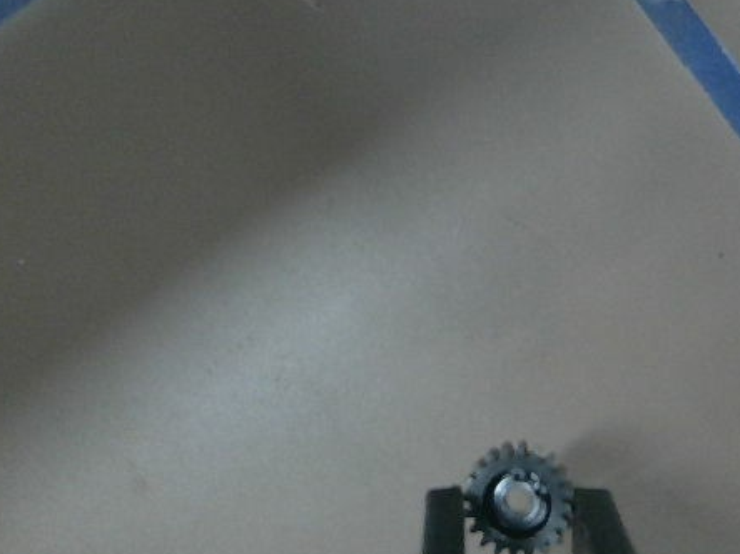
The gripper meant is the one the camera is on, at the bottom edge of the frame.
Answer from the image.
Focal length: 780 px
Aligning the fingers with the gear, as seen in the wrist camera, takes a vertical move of 1 centimetre up.
